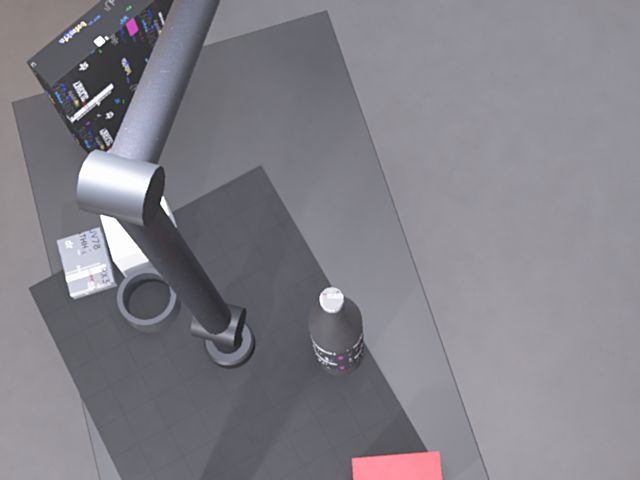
> Give the depth of the bottle at (337, 333) relative to the camera. Measure in feet.
Around 5 ft
> Depth to the box at (86, 263), please. Measure in feet.
Around 6 ft
> How far away does point (411, 478) sit from the point where this was shot? Measure in feet.
Around 5 ft
